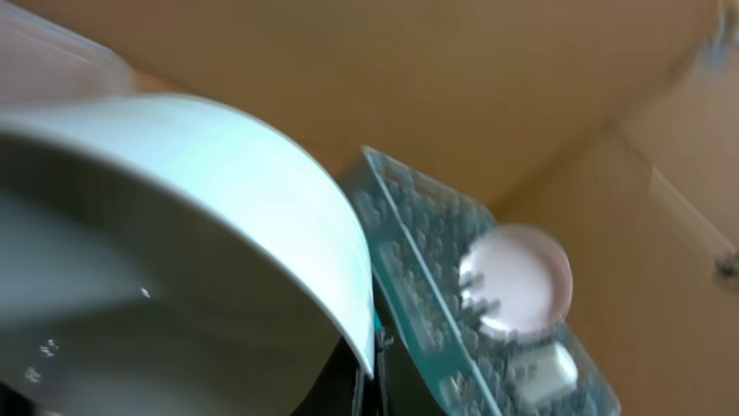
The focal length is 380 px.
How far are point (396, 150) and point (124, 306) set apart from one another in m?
0.73

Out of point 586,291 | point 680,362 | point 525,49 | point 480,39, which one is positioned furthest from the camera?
point 586,291

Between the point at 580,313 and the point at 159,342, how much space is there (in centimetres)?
113.4

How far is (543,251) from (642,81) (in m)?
0.65

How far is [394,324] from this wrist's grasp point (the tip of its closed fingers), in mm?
401

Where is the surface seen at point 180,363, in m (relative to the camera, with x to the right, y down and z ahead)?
(-0.067, 0.054, 0.131)

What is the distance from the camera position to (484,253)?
0.70m

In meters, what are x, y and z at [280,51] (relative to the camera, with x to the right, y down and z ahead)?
(-0.134, -0.234, 0.554)

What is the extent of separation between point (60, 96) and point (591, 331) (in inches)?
46.33

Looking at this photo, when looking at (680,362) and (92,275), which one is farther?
(680,362)

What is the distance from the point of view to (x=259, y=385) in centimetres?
12.8

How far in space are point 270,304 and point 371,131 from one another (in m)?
0.65

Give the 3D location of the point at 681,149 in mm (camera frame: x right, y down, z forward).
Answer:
(805, -154, 960)

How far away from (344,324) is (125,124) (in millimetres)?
56

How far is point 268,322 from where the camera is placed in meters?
0.13

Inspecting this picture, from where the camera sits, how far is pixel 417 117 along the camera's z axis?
0.77m

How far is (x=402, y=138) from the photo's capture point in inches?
31.33

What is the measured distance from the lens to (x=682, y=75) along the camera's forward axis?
0.98m

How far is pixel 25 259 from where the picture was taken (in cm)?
11.2

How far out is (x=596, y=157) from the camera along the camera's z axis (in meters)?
1.08

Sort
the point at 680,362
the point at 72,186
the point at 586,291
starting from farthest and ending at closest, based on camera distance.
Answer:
the point at 586,291 > the point at 680,362 > the point at 72,186

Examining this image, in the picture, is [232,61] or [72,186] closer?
[72,186]

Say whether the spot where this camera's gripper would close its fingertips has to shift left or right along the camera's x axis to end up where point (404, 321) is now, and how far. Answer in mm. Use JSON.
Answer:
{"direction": "right", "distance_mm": 44}

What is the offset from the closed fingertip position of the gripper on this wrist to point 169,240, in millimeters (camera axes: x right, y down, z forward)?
(-69, -23, 34)

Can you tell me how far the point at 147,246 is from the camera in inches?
5.08

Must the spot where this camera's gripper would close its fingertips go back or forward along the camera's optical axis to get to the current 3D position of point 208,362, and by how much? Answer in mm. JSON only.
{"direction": "forward", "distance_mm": 38}

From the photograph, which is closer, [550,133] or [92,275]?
[92,275]
